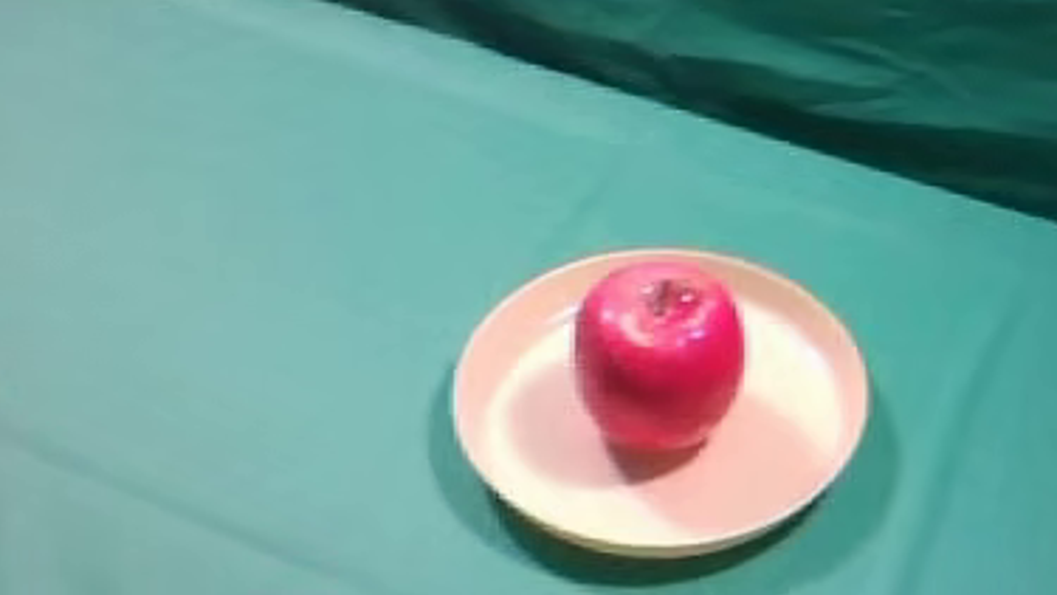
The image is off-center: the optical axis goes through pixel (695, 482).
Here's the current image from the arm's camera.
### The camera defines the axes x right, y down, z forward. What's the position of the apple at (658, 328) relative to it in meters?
-0.016, -0.064, 0.580

